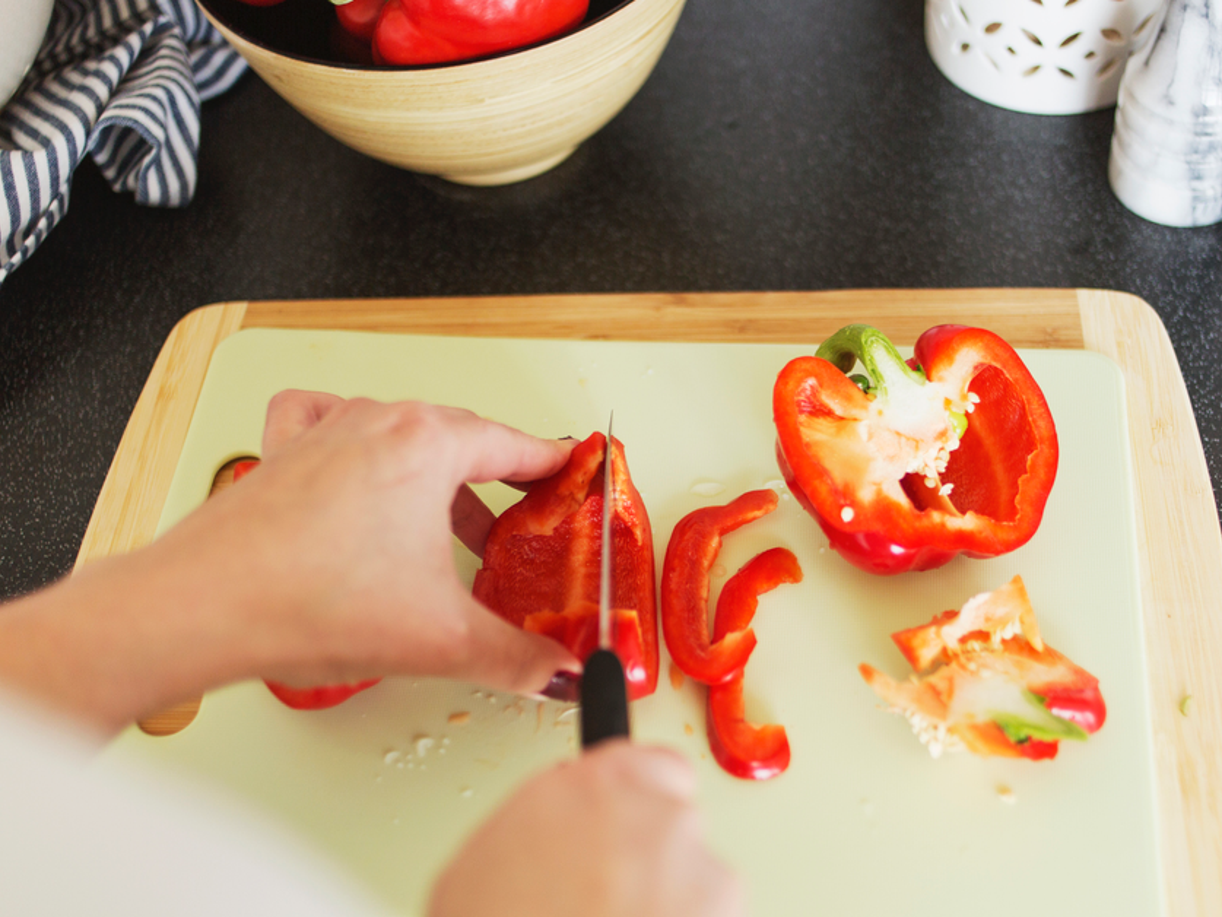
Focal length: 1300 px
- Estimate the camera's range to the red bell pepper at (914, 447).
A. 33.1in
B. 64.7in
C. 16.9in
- C
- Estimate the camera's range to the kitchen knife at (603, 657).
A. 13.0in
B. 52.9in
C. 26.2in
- A
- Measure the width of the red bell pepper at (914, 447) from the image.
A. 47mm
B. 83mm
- B
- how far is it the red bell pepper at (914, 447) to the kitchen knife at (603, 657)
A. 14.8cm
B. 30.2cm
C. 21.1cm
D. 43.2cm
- A
